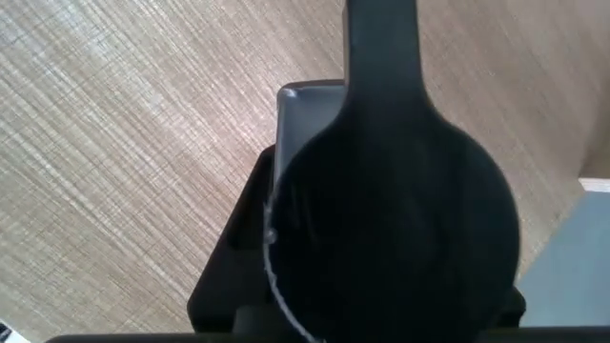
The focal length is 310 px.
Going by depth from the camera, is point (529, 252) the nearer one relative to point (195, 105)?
no

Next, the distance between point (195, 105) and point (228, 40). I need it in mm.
41

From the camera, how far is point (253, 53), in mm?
176

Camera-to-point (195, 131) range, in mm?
166

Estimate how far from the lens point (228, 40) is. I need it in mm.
172

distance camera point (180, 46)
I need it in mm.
164

